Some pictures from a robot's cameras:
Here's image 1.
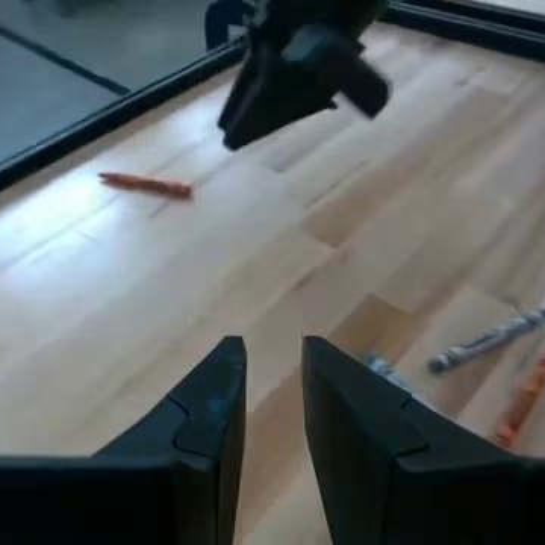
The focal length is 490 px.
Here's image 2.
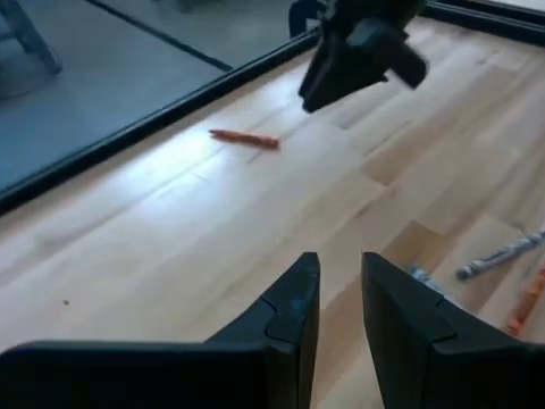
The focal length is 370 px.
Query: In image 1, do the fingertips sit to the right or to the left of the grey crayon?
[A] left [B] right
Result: [A]
